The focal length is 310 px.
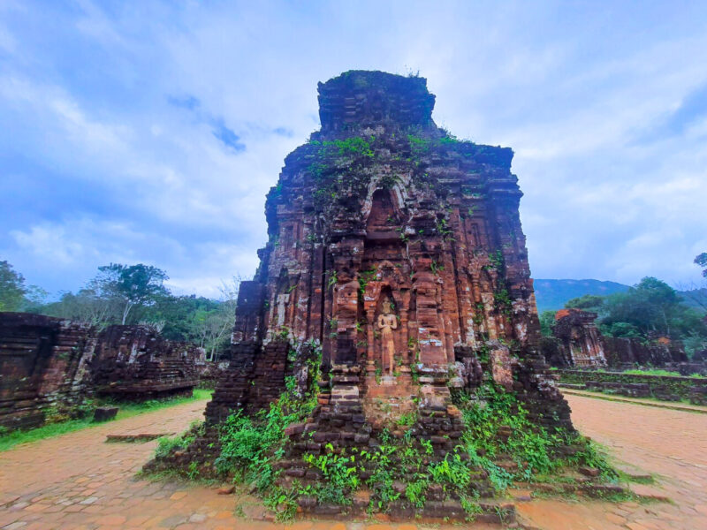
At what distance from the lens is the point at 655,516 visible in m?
4.30

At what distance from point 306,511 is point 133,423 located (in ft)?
31.5

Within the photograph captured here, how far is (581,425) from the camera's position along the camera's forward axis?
1005cm

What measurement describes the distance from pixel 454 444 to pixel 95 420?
481 inches

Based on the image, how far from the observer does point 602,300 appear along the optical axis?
47.4 meters

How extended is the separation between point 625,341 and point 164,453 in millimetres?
33029

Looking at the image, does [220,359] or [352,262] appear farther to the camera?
[220,359]

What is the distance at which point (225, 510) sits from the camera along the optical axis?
14.4 ft

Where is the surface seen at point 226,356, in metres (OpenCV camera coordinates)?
(-13.13, 9.47, 31.70)

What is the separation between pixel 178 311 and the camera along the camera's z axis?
43312 millimetres

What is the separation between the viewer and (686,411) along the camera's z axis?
1248 cm

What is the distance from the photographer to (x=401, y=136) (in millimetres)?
8406

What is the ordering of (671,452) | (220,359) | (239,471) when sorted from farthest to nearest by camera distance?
(220,359) > (671,452) > (239,471)

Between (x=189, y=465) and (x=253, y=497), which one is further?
(x=189, y=465)

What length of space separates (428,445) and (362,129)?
833cm

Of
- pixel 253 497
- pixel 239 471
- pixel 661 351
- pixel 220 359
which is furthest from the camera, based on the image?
pixel 220 359

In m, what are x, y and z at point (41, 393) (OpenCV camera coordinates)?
(-9.78, 4.03, 9.59)

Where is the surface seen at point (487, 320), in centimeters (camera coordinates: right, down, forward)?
(324, 134, 741)

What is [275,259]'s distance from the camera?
28.5 feet

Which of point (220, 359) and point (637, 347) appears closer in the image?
point (637, 347)

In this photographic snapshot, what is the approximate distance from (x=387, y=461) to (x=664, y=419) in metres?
12.7

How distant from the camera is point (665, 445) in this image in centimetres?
775

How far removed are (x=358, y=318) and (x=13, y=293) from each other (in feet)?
149
